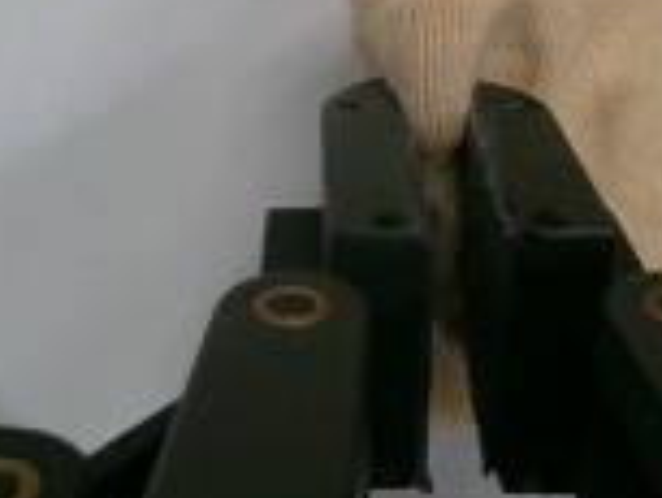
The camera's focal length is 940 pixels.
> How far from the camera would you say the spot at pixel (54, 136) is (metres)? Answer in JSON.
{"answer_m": 0.114}
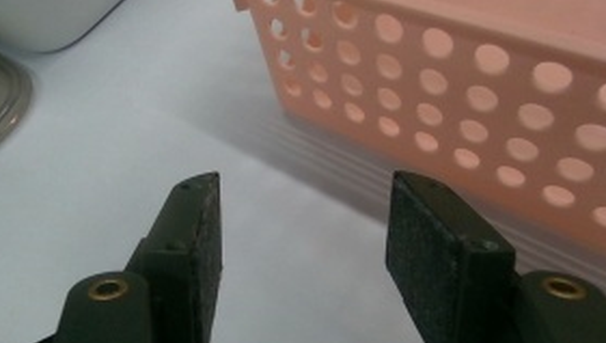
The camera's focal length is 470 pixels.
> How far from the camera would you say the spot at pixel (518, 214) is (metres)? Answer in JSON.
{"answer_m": 0.175}
